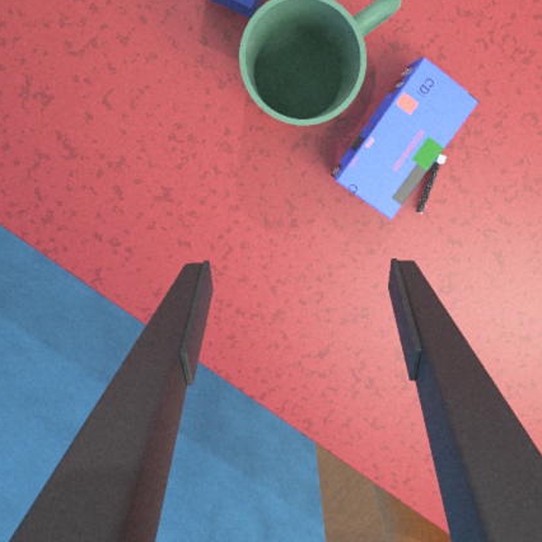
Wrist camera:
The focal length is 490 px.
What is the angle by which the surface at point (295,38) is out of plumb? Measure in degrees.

90

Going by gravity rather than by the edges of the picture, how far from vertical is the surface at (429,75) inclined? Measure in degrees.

90

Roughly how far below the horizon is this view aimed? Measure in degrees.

73

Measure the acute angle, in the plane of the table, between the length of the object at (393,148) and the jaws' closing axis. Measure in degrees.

54

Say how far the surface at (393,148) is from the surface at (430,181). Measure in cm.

5.4

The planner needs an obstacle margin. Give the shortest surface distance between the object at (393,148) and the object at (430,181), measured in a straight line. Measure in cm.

0.6

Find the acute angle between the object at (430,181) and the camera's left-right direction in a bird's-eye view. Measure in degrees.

73

